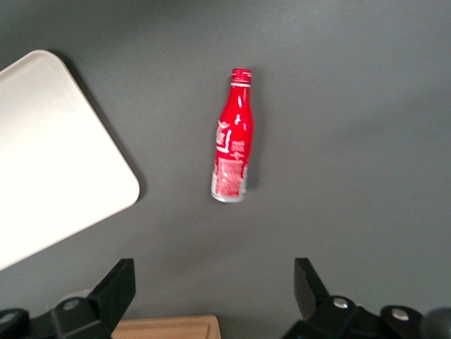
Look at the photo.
1. real length of the bottle? Roughly is fine.
Approx. 19 centimeters
2. Is the bottle's width under 9 centimeters?
Yes
